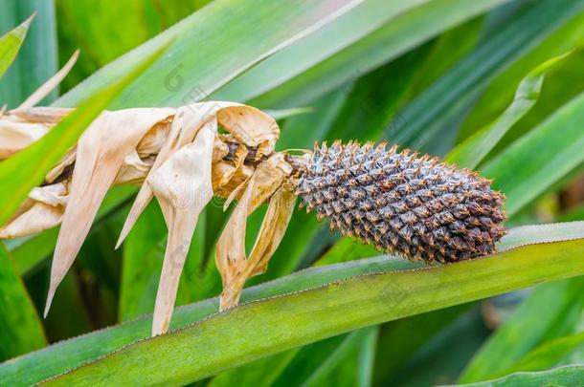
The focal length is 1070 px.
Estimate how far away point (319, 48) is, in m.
0.775
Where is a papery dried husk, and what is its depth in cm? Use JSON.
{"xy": [180, 213], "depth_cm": 59.2}
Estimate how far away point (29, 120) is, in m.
0.623
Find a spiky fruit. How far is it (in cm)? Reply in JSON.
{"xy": [402, 201], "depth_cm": 61.3}
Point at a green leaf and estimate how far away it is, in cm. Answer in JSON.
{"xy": [505, 120], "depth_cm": 68.1}
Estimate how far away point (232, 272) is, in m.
0.636
